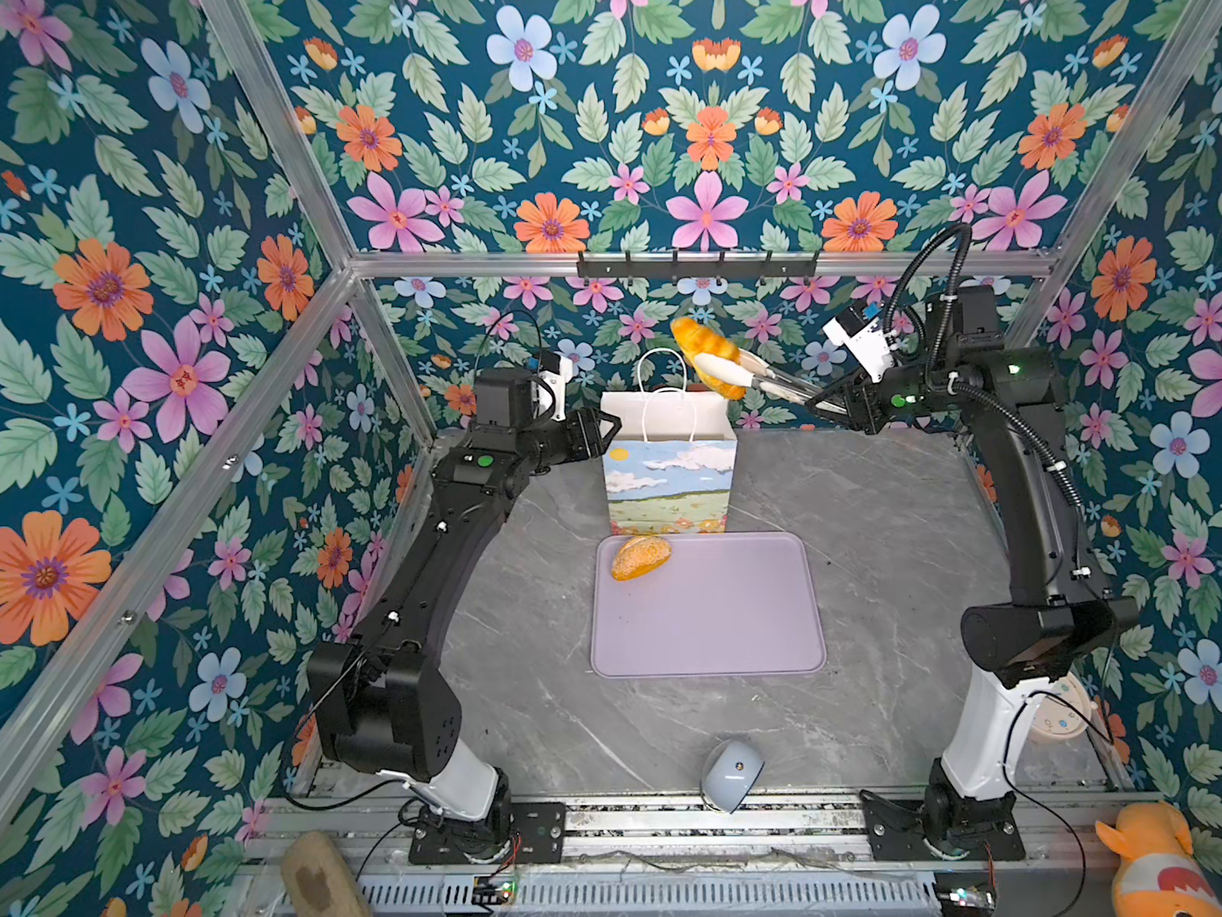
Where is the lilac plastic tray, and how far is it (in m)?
(711, 608), 0.986 m
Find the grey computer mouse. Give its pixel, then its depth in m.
(730, 770), 0.727 m
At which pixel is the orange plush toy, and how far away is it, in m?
(1158, 876), 0.656 m
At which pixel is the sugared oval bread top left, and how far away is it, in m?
(636, 558), 0.978 m
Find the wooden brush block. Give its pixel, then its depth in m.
(317, 879), 0.700 m
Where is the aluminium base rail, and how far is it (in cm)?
(1095, 830), 71.6 cm
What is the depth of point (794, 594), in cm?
102.2
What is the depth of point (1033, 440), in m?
0.503
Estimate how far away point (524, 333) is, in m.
1.076
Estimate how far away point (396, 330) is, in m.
1.068
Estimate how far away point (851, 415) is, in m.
0.684
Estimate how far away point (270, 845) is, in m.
0.765
